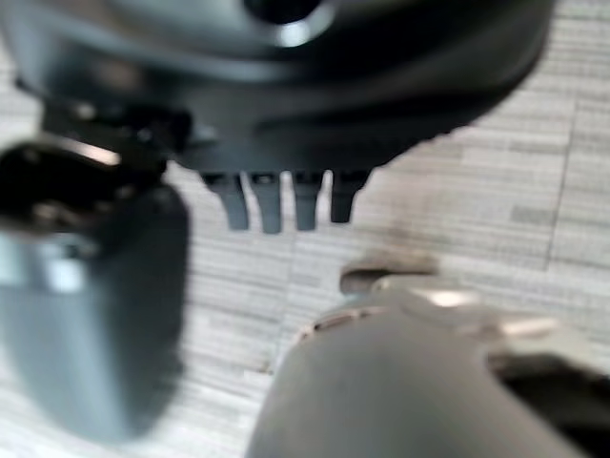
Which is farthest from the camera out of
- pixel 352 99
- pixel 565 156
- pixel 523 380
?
pixel 565 156

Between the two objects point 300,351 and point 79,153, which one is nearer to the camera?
point 79,153

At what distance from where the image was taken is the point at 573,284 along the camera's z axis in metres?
0.52

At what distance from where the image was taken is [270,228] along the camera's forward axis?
6.50 inches

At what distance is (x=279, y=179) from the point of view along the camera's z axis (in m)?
0.12

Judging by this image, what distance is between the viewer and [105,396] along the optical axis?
0.306 ft

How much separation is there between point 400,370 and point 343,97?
6.7 cm

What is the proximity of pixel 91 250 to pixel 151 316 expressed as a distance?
3.9cm

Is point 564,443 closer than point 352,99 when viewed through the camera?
No

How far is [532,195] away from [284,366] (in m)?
0.63

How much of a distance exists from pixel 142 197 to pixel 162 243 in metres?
0.01

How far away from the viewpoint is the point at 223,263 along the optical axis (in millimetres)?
672

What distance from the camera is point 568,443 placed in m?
0.08

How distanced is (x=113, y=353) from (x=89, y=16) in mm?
87

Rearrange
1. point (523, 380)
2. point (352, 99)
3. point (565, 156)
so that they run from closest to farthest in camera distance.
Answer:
1. point (352, 99)
2. point (523, 380)
3. point (565, 156)

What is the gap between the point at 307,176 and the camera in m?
0.12

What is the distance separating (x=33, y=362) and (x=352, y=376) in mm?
95

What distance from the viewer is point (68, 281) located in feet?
0.23

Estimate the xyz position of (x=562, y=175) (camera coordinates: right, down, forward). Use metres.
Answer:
(0.471, -0.117, 0.522)

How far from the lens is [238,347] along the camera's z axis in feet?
2.18

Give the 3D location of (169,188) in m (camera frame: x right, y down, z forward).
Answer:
(-0.035, -0.013, 0.075)

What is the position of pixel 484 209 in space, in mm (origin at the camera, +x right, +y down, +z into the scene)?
(344, -56, 549)

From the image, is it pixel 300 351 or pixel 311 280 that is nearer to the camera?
pixel 300 351
